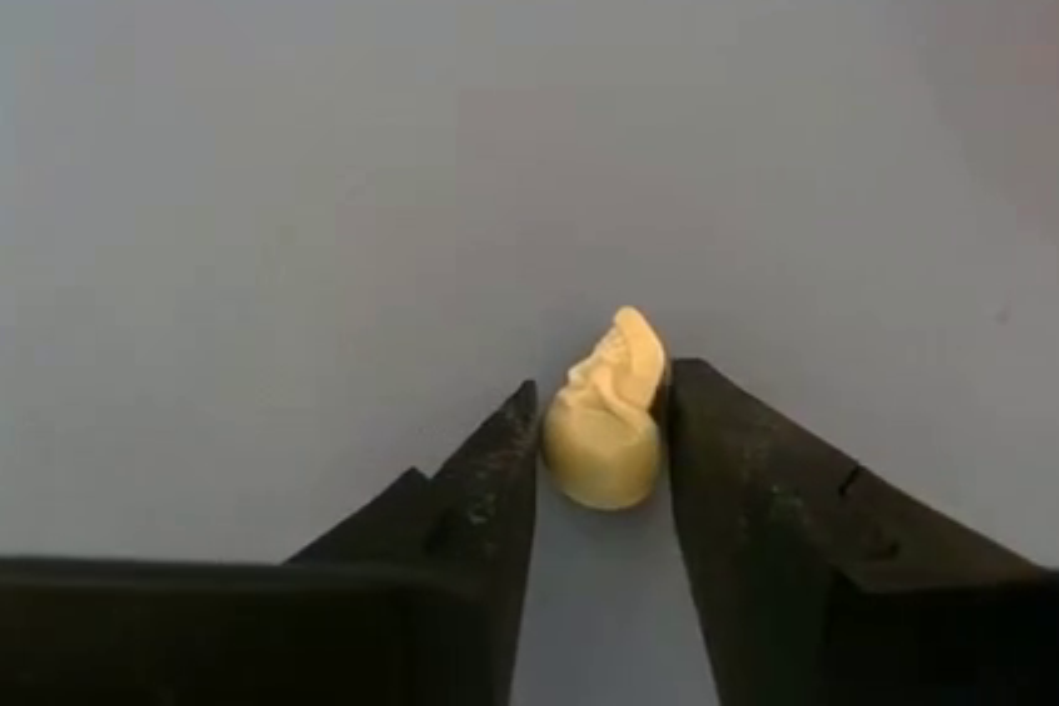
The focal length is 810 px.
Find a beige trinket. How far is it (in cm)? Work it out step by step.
Position in the image: (607, 426)
Edges: (599, 509), (609, 327)
Span in the image = sqrt((609 - 599)^2 + (509 - 327)^2) = 182 px
Actual span: about 2.3 cm
Depth = focal length * actual span / span in the image = 810 * 2.3 / 182 = 10.2 cm
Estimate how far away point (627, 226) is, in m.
0.12
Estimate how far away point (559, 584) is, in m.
0.10
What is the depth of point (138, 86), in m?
0.12
